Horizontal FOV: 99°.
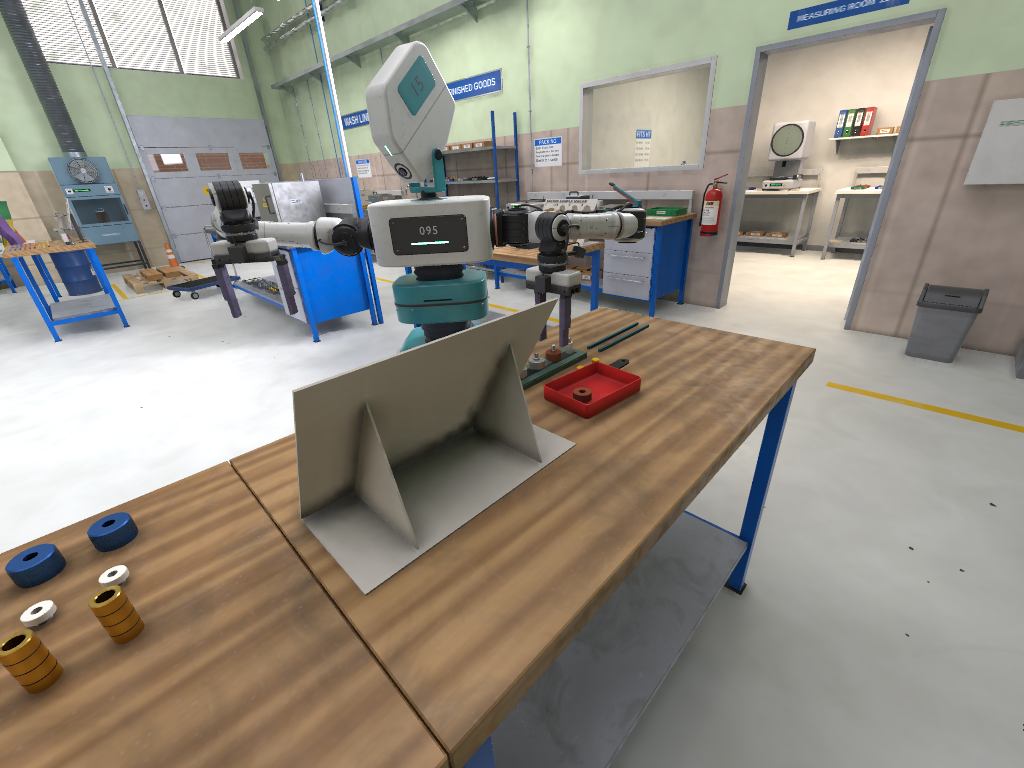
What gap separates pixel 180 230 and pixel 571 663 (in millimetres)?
10684

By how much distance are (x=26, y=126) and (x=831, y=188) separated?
12.361 meters

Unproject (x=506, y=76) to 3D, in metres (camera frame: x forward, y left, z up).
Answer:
(5.112, 0.064, 3.600)

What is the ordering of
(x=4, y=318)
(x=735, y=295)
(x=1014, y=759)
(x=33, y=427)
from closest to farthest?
(x=1014, y=759)
(x=33, y=427)
(x=735, y=295)
(x=4, y=318)

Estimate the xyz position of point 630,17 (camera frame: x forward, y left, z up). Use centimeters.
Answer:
(397.4, -107.8, 333.5)

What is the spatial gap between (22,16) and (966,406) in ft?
38.322

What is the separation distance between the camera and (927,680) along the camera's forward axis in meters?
1.215

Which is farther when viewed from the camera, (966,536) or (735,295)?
(735,295)

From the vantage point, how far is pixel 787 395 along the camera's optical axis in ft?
3.804

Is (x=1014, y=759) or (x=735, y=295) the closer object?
(x=1014, y=759)

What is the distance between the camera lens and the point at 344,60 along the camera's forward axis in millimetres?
7001

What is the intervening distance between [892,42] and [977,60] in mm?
3912

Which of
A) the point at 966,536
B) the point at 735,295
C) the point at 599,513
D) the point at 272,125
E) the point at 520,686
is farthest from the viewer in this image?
the point at 272,125

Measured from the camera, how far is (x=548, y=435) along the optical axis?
818mm

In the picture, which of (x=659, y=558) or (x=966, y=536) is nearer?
(x=659, y=558)

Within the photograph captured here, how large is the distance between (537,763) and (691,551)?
2.438ft

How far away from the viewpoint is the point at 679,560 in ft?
4.424

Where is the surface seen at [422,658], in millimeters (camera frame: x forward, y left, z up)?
(455, 93, -286)

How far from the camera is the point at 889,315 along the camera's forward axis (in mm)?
3416

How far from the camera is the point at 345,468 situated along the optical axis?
0.627 m

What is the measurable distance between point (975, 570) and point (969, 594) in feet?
0.457

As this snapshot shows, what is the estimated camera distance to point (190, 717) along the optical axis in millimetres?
416

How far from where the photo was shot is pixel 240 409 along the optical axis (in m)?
2.899
